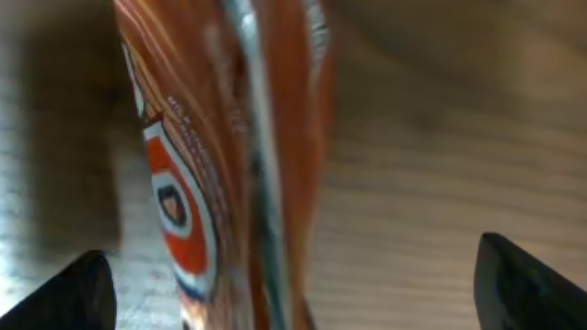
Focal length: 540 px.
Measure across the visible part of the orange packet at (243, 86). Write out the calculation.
Actual span ≈ 3.9 cm
Opposite edges: (138, 108), (329, 69)
Span in pixels = √((329 - 138)² + (108 - 69)²) = 195 px
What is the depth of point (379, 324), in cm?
12.7
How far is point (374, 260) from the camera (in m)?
0.123
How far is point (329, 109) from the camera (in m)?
0.114
